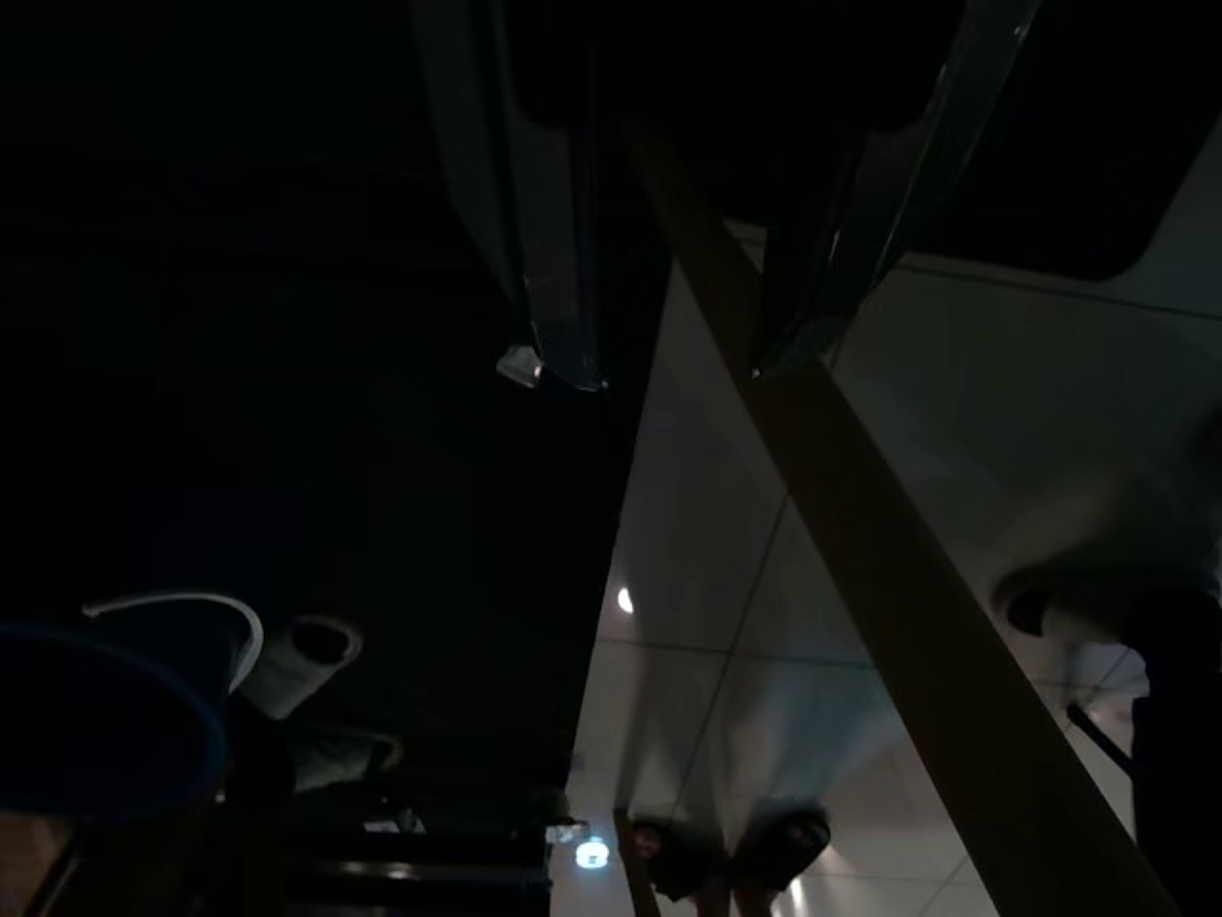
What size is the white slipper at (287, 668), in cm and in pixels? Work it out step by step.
True span ≈ 15.8 cm
Edges: (250, 699), (343, 623)
Span in pixels = √((343 - 250)² + (699 - 623)²) = 120 px
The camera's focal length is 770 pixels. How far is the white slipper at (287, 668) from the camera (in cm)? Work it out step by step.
Depth = focal length · true span / span in pixels = 770 · 15.8 / 120 = 101.4 cm
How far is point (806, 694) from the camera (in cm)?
110.7
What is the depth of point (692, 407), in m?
0.838
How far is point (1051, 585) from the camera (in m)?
0.982
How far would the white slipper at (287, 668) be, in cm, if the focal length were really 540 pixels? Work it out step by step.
Depth = focal length · true span / span in pixels = 540 · 15.8 / 120 = 71.1 cm
